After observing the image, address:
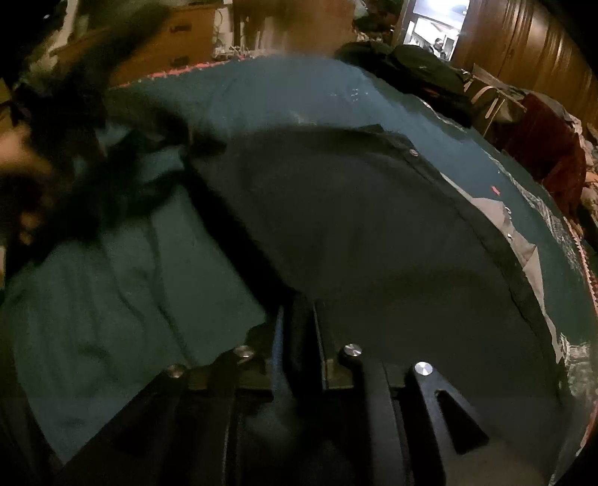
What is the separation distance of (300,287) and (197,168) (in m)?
0.109

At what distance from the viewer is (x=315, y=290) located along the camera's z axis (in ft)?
0.409

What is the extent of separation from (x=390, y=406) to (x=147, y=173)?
209mm

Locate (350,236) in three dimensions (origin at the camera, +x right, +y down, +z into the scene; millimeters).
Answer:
(34, -10, 148)

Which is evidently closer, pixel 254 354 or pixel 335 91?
pixel 254 354

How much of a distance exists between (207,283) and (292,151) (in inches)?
5.30

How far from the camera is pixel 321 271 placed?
0.132m

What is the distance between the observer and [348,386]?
0.061 m

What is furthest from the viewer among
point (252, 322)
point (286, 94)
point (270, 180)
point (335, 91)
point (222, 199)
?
point (335, 91)

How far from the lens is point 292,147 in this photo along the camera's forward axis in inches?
7.55

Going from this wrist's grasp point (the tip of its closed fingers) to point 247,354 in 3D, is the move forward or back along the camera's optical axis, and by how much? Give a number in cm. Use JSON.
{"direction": "back", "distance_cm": 5.6}

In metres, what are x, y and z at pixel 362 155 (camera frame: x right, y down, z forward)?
(0.065, -0.097, 0.212)

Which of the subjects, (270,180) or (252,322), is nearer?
(252,322)

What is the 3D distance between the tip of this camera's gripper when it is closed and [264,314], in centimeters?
2.4

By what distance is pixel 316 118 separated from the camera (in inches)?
10.73

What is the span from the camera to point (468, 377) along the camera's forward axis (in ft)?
0.334

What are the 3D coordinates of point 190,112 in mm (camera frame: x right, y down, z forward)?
(-131, -171, 224)

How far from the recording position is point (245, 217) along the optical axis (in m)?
0.129

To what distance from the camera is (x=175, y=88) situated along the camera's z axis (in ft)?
0.925

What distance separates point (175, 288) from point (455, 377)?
172mm

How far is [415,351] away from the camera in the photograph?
11.0cm

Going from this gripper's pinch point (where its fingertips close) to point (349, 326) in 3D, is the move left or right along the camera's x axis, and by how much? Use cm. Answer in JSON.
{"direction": "right", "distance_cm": 2.6}

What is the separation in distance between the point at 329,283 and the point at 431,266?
0.079 m

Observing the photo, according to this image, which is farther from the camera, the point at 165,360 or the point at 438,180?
the point at 438,180

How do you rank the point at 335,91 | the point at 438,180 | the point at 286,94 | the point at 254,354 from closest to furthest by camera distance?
1. the point at 254,354
2. the point at 438,180
3. the point at 286,94
4. the point at 335,91

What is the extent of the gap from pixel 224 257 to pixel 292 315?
0.165ft

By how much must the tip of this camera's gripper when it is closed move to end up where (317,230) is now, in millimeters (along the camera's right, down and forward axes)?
(12, -50, 18)
